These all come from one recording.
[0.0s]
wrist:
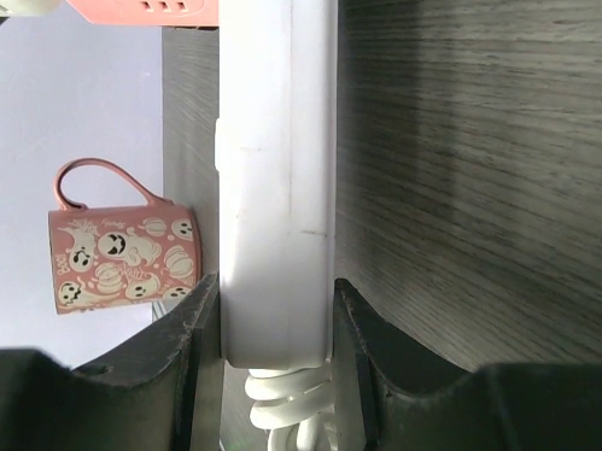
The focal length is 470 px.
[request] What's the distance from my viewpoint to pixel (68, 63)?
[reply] About 51.8 cm.
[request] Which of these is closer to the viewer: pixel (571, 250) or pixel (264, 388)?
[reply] Pixel (571, 250).
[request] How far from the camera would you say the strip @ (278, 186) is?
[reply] About 12.6 cm.
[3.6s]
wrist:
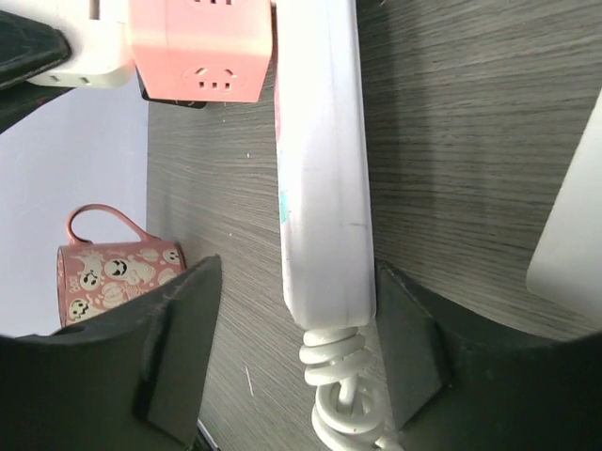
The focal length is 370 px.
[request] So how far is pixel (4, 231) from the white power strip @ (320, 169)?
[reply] About 55.4 cm.
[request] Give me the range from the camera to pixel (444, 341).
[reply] About 7.5 cm.
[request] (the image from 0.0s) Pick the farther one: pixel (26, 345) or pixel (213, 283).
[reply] Pixel (26, 345).
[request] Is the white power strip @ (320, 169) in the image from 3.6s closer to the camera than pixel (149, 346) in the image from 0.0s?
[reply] Nope.
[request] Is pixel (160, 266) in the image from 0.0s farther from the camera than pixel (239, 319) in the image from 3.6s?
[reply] Yep.
